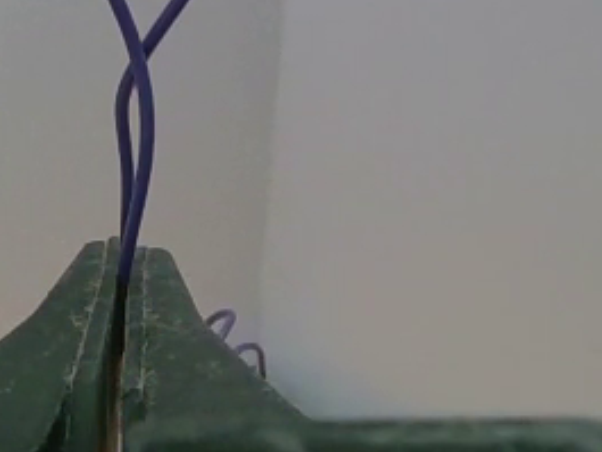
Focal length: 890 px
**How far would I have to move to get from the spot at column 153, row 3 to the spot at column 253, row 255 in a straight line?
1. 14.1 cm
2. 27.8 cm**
2

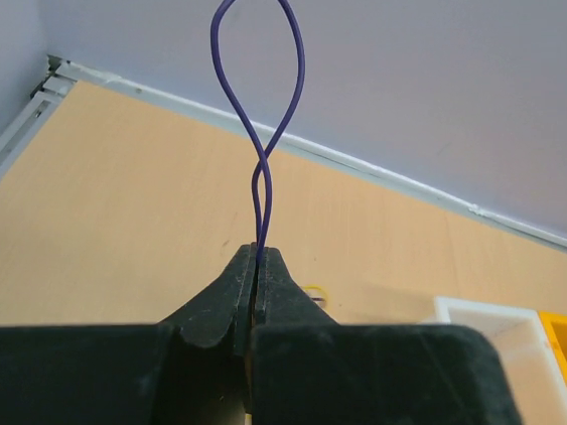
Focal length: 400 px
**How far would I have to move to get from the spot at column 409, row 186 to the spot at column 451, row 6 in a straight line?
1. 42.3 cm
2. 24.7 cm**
2

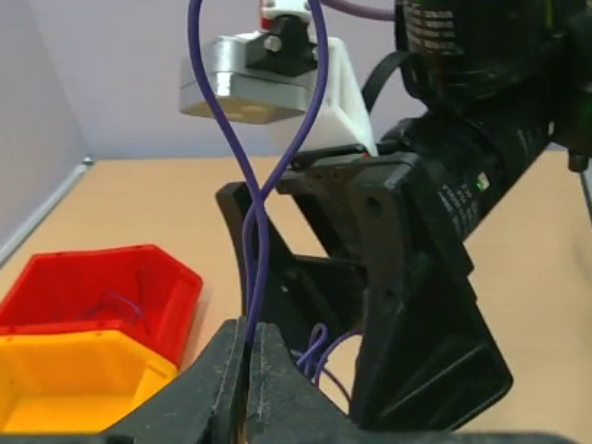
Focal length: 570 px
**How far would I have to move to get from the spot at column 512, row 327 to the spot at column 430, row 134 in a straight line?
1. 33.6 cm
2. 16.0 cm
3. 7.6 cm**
1

